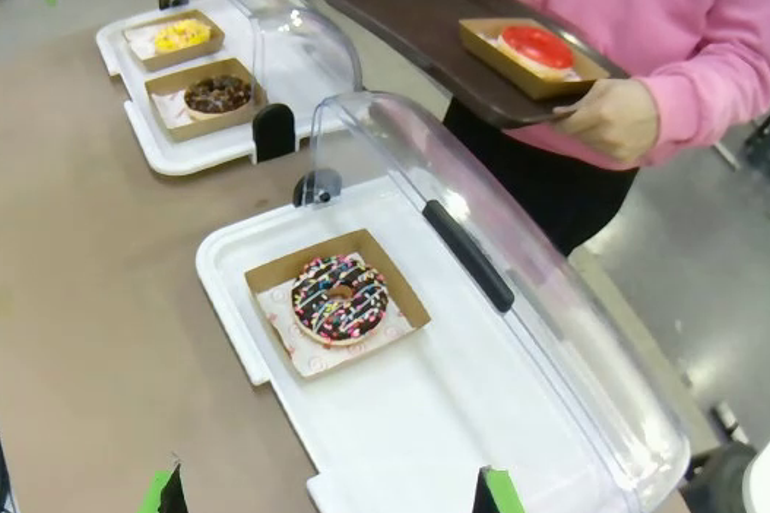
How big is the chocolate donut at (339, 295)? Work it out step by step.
Real span ≈ 9.2 cm
Edges: (291, 300), (387, 300)
Span in pixels = 387 − 291 = 96 px
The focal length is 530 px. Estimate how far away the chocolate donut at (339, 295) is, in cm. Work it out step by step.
Distance = focal length × real span / span in pixels = 530 × 9.2 / 96 = 50.8 cm
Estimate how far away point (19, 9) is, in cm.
236.2
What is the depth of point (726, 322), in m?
1.723
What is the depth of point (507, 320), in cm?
32.7
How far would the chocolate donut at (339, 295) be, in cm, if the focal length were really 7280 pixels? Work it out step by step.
Distance = focal length × real span / span in pixels = 7280 × 9.2 / 96 = 697.7 cm
